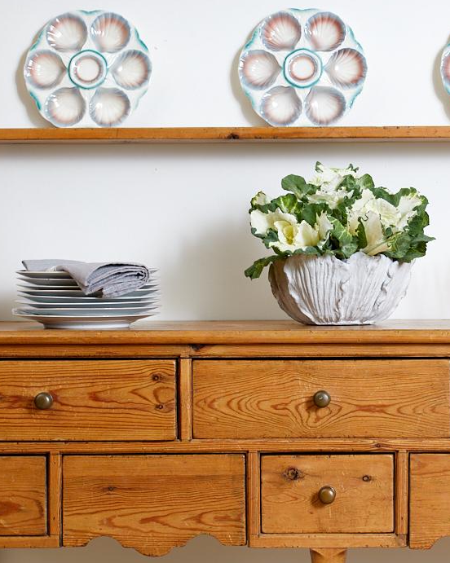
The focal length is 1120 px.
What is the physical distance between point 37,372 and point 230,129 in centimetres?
62

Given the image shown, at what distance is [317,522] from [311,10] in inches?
42.3

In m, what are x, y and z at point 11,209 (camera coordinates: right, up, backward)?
(-0.45, 0.15, -2.44)

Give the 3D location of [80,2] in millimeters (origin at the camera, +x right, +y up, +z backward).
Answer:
(-307, 597, -2420)

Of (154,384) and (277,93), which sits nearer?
(154,384)

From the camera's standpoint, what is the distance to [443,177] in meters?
2.34

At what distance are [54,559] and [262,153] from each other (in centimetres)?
97

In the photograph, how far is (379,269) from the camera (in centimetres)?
199

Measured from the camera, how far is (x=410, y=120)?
92.8 inches

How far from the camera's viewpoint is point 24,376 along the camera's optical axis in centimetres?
199

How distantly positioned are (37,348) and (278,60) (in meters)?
0.82

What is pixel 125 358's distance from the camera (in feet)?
6.46

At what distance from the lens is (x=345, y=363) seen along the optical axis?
1.93 meters

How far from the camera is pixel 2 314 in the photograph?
8.00ft

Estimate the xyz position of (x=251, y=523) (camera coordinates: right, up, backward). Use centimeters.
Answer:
(5, -42, -194)

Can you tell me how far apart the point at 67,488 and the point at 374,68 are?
107 cm

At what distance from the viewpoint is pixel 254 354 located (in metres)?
1.94

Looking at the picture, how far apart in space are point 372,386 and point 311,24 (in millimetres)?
845

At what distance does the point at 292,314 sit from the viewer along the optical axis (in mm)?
2090

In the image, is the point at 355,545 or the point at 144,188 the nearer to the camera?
the point at 355,545

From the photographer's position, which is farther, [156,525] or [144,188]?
[144,188]
